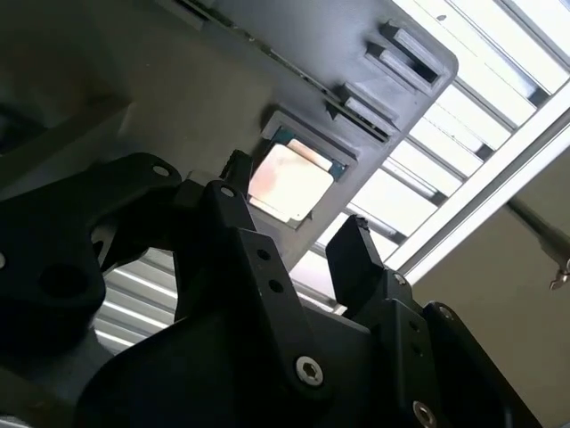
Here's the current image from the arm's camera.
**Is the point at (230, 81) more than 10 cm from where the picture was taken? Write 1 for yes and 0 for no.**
1

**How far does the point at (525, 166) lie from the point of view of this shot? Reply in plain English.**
Close to 22.6 cm.

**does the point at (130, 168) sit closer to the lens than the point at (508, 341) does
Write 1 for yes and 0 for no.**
1

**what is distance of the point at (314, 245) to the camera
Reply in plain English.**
The depth is 26.0 cm.

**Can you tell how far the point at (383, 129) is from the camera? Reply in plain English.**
It's 18.1 cm away.

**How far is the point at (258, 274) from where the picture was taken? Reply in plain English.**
Somewhere near 7.8 cm.

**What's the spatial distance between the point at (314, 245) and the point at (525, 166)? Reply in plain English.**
14.9 cm

